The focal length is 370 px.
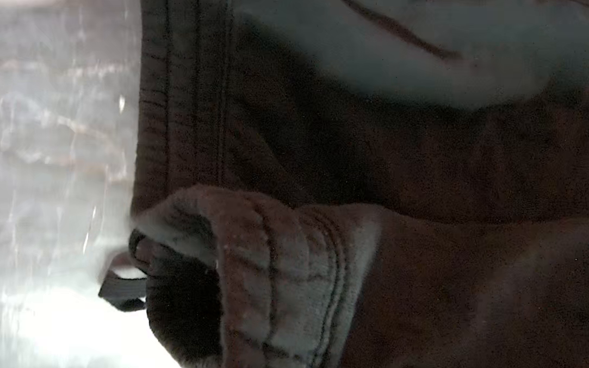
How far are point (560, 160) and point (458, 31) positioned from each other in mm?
134

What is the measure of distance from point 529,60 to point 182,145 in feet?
0.815

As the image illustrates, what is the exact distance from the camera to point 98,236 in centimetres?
20.3

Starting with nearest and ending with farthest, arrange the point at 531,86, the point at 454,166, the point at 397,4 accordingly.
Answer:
the point at 397,4 < the point at 454,166 < the point at 531,86

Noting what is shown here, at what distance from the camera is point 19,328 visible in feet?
0.634

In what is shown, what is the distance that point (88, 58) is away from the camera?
0.190 meters

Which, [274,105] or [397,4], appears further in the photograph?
[397,4]

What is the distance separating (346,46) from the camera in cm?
21.9

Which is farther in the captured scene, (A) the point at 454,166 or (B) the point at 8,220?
(A) the point at 454,166

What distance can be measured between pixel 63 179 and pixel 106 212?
28mm

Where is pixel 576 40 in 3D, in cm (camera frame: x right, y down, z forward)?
(19.9, -9.3, 29.7)

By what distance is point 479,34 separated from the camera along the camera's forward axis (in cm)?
26.3

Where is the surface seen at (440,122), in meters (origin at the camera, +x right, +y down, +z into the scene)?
(0.095, -0.037, 0.263)

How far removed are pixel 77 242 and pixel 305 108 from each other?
151 millimetres

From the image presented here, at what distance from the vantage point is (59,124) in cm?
18.8

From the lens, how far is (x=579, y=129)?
1.036 feet

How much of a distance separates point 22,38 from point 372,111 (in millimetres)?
194

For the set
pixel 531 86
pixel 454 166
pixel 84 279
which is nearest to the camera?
pixel 84 279

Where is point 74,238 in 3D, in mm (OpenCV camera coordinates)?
(-128, 29, 198)

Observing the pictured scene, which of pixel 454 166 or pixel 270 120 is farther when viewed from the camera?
pixel 454 166

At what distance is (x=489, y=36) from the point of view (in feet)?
0.876

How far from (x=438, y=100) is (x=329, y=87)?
0.080 meters

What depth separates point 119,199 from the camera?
205 millimetres
